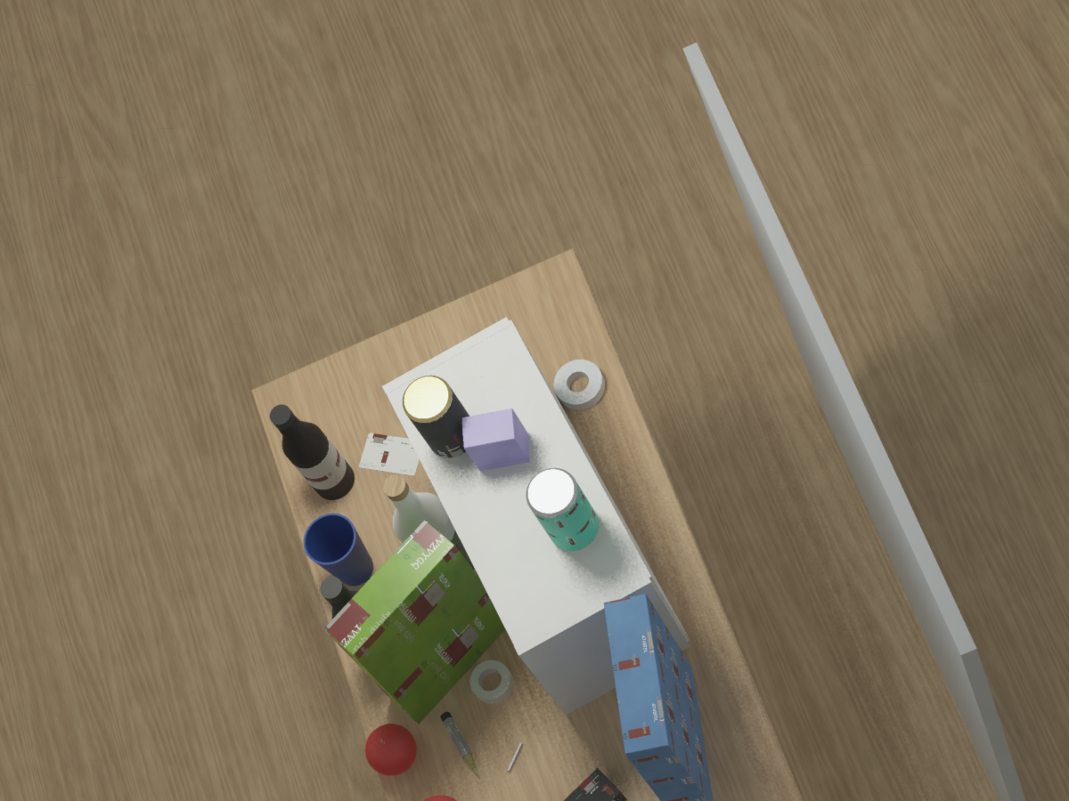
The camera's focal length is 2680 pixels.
pixel column 687, row 712 distance from lens ... 340 cm
range to the bottle near column 313, row 455 ... 365 cm
the box near column 495, row 440 camera distance ... 339 cm
distance camera to the can near column 562, row 509 ... 328 cm
estimated depth of pixel column 452, row 413 ... 339 cm
line length pixel column 479, row 681 to the bottle near column 313, row 455 ... 38 cm
distance camera to pixel column 594, row 780 ... 347 cm
viewer distance to pixel column 295, row 433 ... 362 cm
